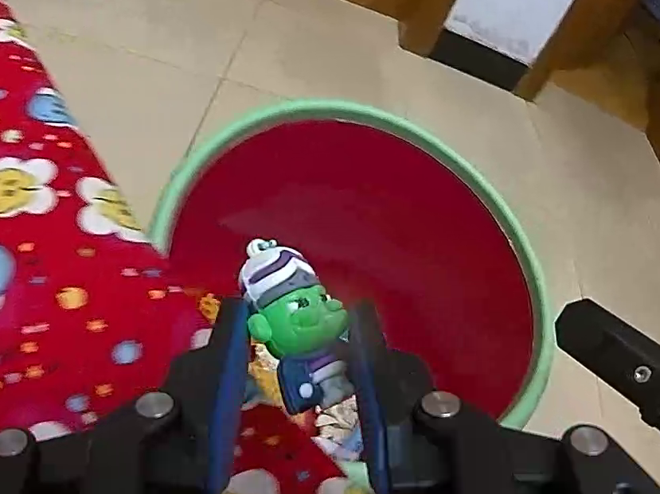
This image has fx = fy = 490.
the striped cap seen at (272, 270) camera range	12.3 cm
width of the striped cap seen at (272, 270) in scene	1.7 cm
